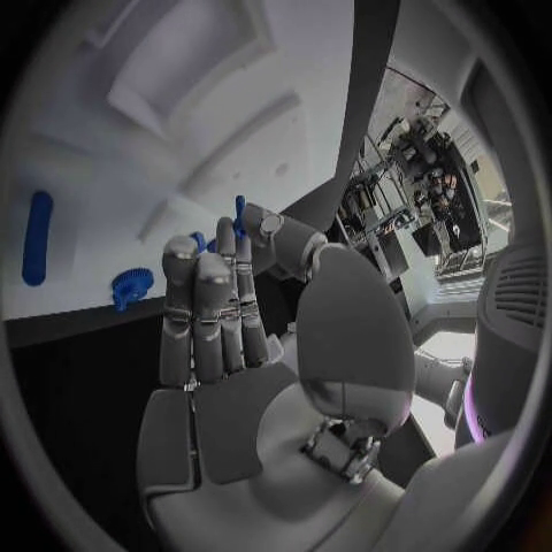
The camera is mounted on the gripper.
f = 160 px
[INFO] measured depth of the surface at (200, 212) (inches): 5.9
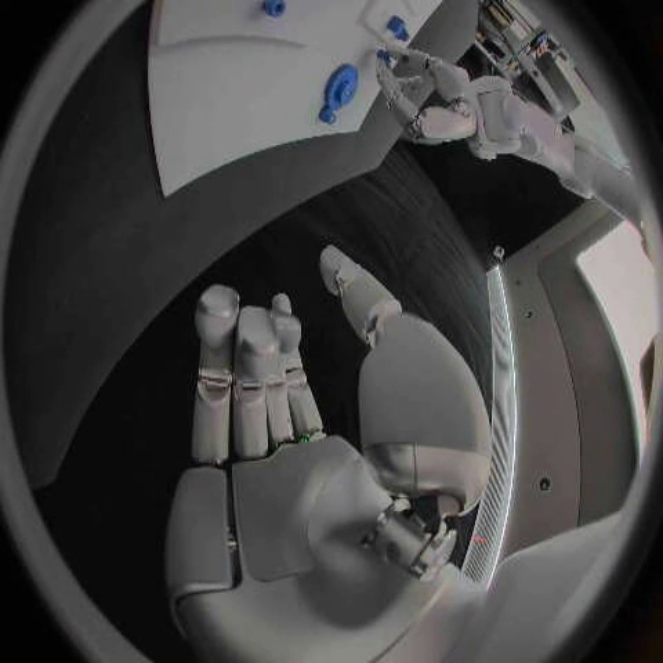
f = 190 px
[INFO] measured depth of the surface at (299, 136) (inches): 8.8
